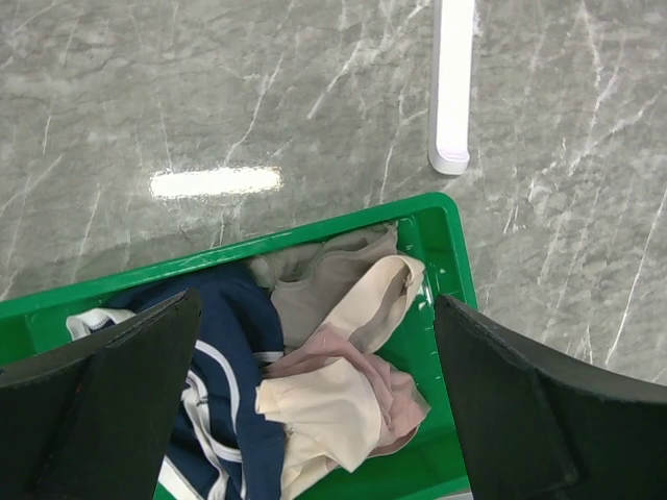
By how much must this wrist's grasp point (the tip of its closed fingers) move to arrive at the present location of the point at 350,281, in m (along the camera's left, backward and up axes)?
(-0.021, -0.177, -0.006)

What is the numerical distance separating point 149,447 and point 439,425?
34.5cm

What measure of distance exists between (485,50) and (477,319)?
346 mm

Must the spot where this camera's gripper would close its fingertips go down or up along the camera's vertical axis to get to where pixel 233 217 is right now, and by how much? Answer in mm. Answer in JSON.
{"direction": "up", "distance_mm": 48}

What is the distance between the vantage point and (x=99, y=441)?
0.09m

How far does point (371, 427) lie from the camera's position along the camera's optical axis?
11.65 inches

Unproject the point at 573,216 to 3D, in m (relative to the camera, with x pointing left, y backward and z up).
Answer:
(-0.240, -0.401, 0.036)

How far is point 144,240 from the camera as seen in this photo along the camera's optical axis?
343 mm

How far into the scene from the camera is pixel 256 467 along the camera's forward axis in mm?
305

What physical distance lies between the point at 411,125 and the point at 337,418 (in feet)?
0.84

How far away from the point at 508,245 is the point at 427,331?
11.5 cm

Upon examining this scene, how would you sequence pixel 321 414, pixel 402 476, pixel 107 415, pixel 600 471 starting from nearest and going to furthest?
pixel 600 471 < pixel 107 415 < pixel 321 414 < pixel 402 476

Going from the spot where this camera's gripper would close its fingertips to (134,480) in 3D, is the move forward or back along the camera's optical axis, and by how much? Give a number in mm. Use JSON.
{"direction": "back", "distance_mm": 47}

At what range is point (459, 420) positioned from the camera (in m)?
0.12

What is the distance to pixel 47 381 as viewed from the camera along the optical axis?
0.233 ft

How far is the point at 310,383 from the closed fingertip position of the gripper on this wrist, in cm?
15.5

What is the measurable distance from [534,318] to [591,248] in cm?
9.2

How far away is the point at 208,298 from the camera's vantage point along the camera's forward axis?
0.30 meters

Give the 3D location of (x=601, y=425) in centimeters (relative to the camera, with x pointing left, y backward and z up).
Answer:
(-3.8, -5.7, -2.4)

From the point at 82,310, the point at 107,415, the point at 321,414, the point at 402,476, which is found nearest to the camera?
the point at 107,415

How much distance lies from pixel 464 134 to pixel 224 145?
0.683ft

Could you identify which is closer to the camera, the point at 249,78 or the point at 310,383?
the point at 310,383

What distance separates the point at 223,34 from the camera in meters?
0.34

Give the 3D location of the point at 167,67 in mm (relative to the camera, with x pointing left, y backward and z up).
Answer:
(136, -334, 153)

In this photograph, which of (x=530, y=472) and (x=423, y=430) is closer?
(x=530, y=472)

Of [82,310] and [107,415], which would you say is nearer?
[107,415]

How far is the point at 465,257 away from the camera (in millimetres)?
323
